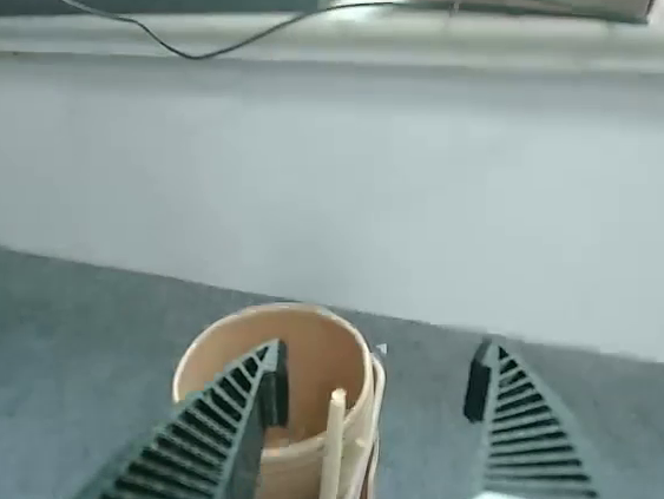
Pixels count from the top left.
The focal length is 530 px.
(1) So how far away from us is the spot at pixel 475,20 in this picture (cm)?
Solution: 34.9 centimetres
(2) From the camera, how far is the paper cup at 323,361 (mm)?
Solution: 238 millimetres
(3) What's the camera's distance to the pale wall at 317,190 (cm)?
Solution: 49.0 centimetres
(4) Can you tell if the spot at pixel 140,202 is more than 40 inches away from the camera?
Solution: Nope
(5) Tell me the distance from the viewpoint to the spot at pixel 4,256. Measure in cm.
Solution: 63.6 centimetres
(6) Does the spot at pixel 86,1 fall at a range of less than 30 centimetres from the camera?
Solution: Nope
